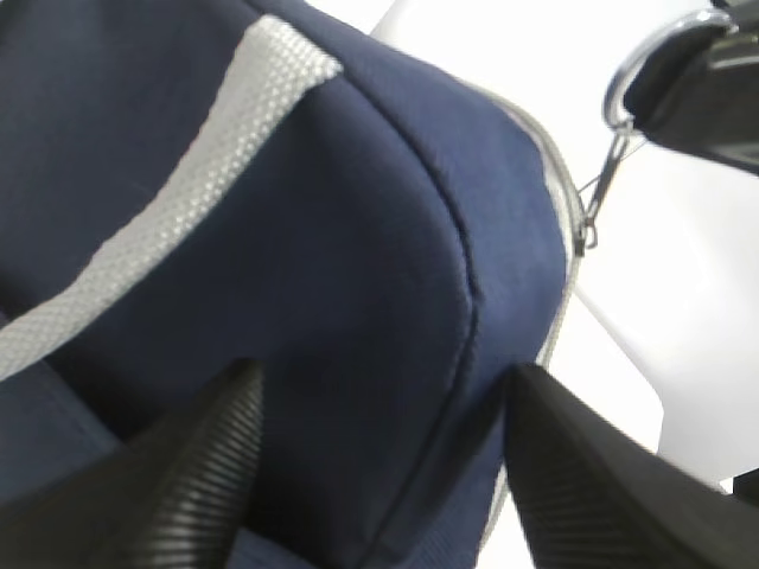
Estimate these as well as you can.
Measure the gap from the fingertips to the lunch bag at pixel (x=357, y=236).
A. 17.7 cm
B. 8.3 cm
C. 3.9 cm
C
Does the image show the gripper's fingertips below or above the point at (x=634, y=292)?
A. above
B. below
B
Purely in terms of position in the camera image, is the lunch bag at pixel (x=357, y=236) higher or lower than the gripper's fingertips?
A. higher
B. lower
A
